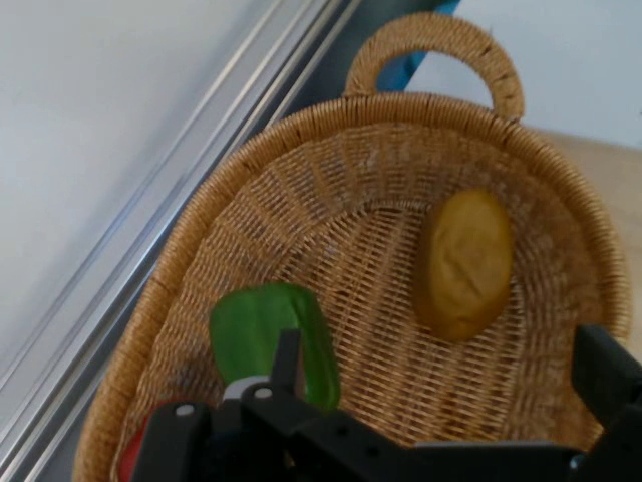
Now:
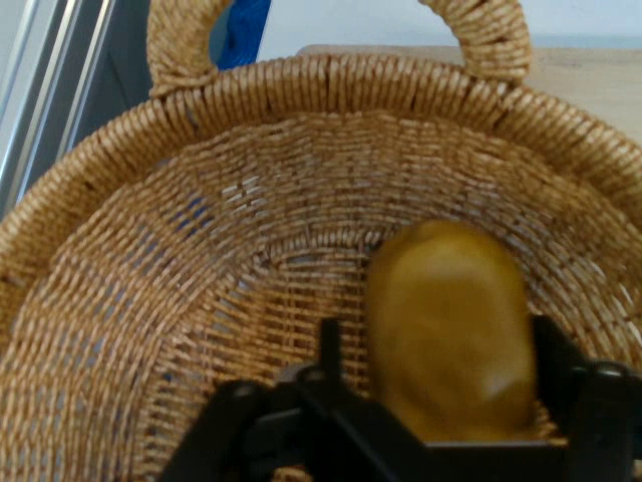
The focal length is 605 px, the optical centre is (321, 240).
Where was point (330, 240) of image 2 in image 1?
[407, 205]
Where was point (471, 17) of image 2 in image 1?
[497, 84]
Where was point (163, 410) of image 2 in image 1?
[288, 272]
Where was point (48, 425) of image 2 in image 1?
[228, 257]
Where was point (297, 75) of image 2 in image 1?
[413, 100]
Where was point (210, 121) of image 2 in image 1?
[365, 116]
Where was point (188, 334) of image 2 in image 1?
[312, 237]
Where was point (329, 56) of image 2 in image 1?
[431, 94]
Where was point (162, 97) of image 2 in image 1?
[347, 98]
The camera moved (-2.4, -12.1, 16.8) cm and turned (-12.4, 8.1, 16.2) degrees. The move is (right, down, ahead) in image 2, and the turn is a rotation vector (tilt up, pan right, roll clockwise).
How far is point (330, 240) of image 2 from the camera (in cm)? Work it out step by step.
In image 1: (407, 205)
Lens distortion: small
Without the rotation = (407, 205) rotated by (12.4, -8.1, -16.2) degrees = (291, 61)
Shift in y = 61 - 240 = -179 px
Pixels from centre = 61 - 240 = -179 px
Depth = (focal length * move down - pixels from centre * move ahead) / shift = (605 * (-12.1) - (-179) * 16.8) / (-179) = (-7320.5 - (-3007.2)) / (-179) = -4313.3 / (-179) = 24.1 cm
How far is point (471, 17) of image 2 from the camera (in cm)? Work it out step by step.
In image 1: (497, 84)
Lens distortion: small
Without the rotation = (497, 84) rotated by (12.4, -8.1, -16.2) degrees = (348, -94)
Shift in x = 348 - 471 = -123 px
Pixels from centre = 348 - 321 = 27 px
Depth = (focal length * move right - pixels from centre * move ahead) / shift = (605 * (-2.4) - 27 * 16.8) / (-123) = (-1452 - 453.6) / (-123) = -1905.6 / (-123) = 15.5 cm
